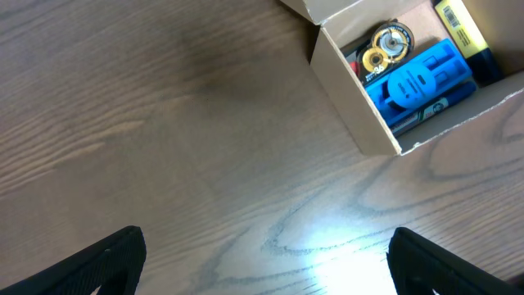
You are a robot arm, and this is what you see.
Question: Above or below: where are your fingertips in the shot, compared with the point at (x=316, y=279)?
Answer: above

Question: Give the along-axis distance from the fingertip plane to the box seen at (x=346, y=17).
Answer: 8.2 inches

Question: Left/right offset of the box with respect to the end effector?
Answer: right 3.1 inches

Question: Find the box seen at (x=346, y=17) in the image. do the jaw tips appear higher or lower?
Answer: lower

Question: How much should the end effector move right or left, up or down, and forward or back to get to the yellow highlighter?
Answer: right 9.6 inches / up 1.5 inches / forward 10.1 inches

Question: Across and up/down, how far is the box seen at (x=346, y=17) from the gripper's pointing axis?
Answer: right 3.1 inches / up 2.9 inches

